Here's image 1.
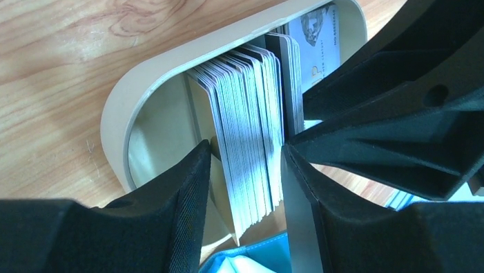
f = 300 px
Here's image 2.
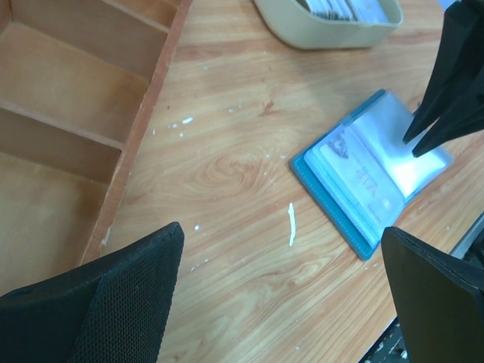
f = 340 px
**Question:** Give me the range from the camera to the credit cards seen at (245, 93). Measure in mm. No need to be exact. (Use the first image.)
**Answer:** 137 mm.

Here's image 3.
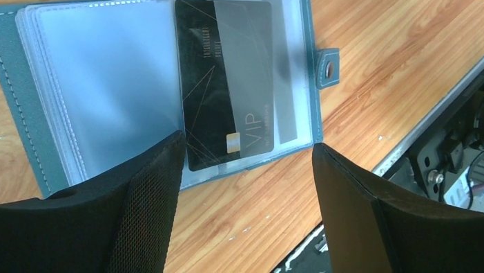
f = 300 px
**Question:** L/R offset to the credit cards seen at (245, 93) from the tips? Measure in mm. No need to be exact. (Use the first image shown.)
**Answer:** 2 mm left.

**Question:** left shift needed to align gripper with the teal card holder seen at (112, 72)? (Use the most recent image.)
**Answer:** Yes.

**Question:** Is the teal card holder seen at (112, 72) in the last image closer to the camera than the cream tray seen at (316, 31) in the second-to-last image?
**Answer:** Yes.

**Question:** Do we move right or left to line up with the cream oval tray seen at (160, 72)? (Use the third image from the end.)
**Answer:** Left.

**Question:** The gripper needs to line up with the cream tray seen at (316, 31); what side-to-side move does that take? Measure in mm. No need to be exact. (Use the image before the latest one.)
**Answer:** 24 mm right.

